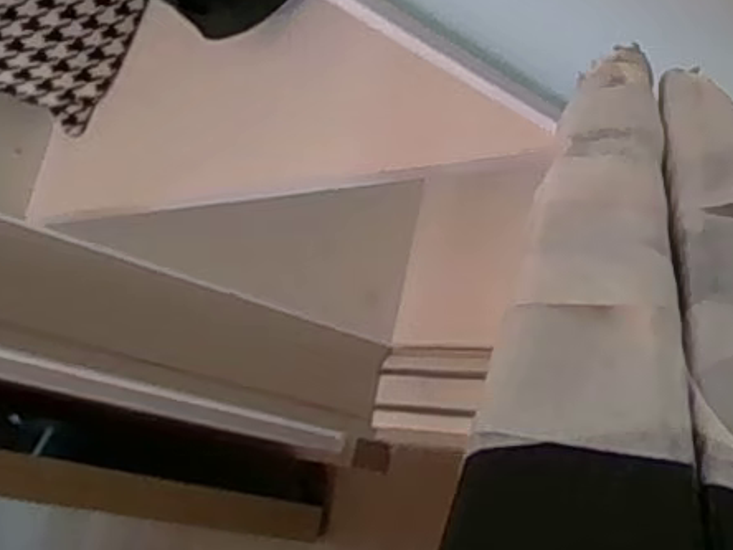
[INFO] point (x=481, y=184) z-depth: 1.273 m
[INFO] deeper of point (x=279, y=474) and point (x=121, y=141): point (x=279, y=474)
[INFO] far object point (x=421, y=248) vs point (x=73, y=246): point (x=421, y=248)
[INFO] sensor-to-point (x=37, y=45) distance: 0.932 m
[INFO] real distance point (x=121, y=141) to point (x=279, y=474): 0.641 m
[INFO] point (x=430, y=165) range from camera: 0.636 m
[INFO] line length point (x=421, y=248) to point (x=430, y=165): 0.692 m
